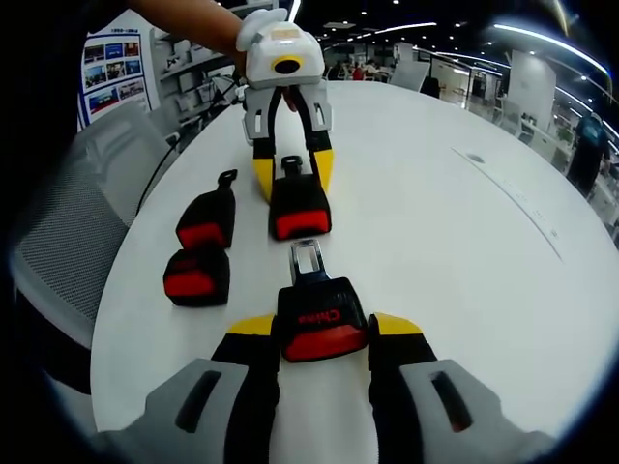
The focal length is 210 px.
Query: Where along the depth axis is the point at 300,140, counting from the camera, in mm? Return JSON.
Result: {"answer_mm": 341}
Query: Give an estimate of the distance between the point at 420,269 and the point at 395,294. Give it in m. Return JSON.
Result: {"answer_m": 0.031}
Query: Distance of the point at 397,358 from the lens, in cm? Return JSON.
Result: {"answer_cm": 6.4}
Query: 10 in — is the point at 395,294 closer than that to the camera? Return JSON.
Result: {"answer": true}
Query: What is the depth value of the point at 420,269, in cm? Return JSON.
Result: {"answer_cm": 14.1}
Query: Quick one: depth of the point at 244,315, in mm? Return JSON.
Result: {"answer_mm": 123}
